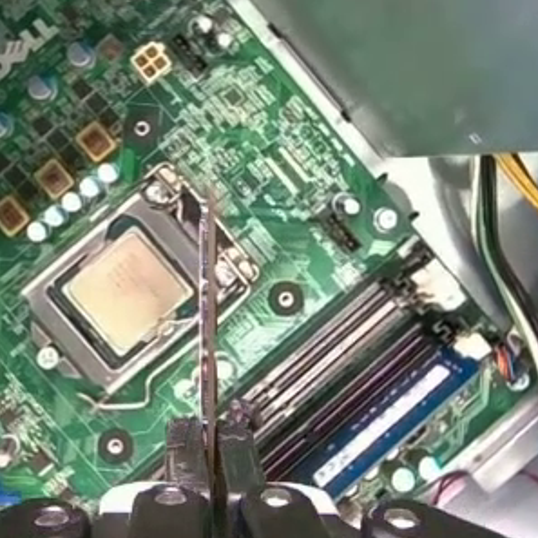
To fit around the processor chip at column 127, row 288, the fingers should spread 3 centimetres.
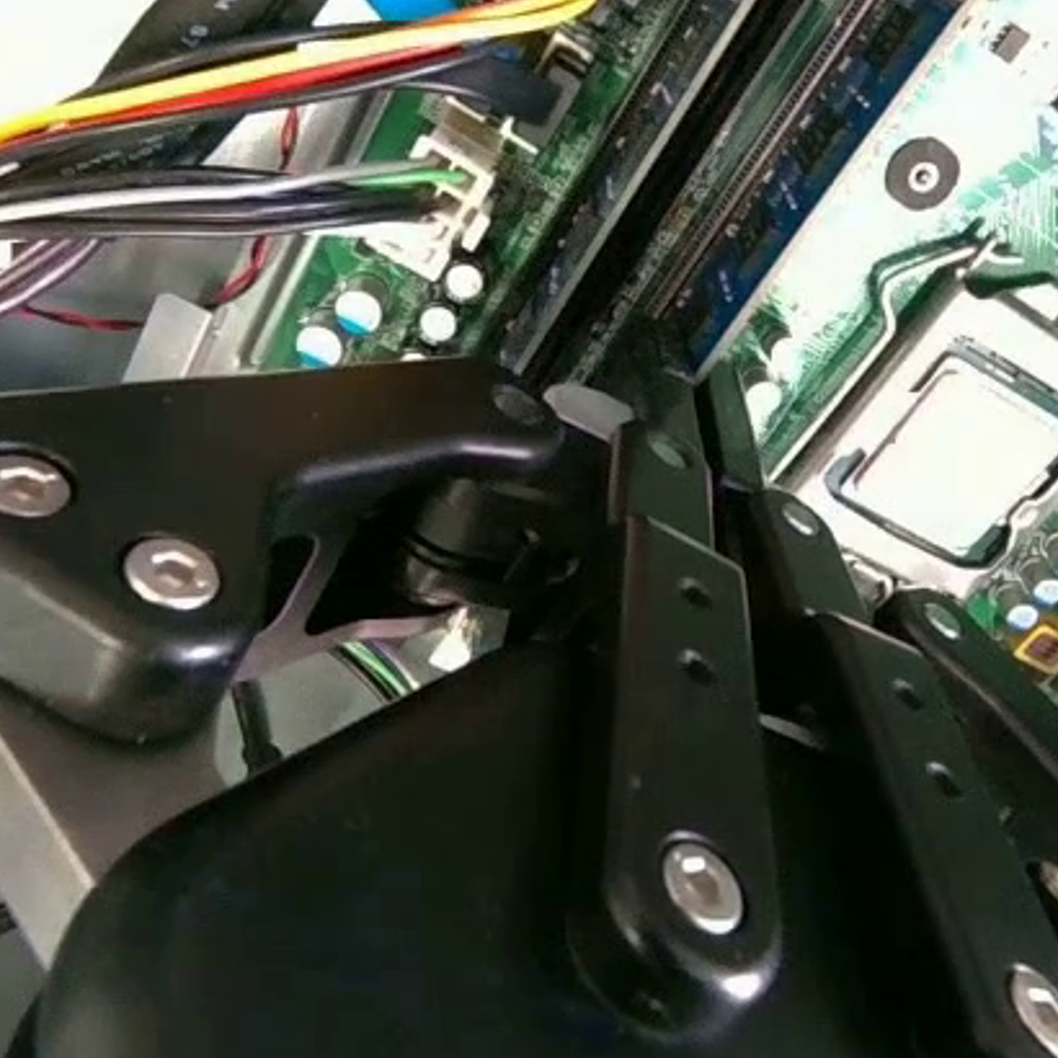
To fit around the square silver processor at column 984, row 411, the fingers should spread 5 centimetres.
